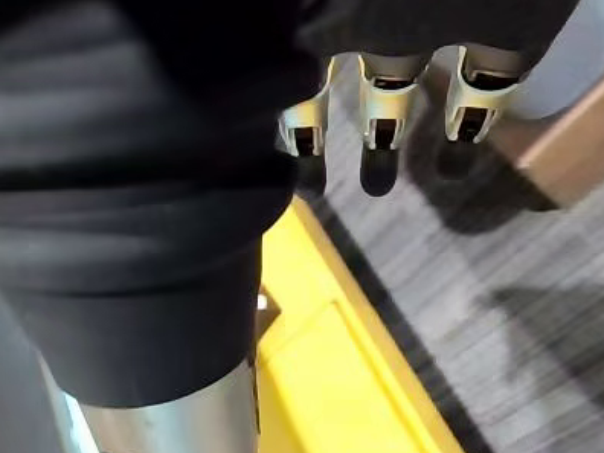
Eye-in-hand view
What depth would a depth sensor at the camera report for the spot at <180, 369>? Tell me briefly.
Answer: About 60 mm from the camera.
Tell me which of the spot at <600, 264> and the spot at <179, 156> sits nearer to the lens. Answer in a sentence.
Answer: The spot at <179, 156> is nearer.
Distance of the spot at <180, 369> relative to the spot at <44, 441>? Tell me briefly.
Answer: Close to 1105 mm.
How far from the camera would you say the spot at <44, 441> is? Tell me briefly.
Answer: Around 930 mm.
Estimate how far from the lens the spot at <565, 334> is. Answer in a sentence.
Answer: It's roughly 545 mm from the lens.
How far away from the viewer does the spot at <554, 435> sit? Answer in a sentence.
Answer: It's about 528 mm away.
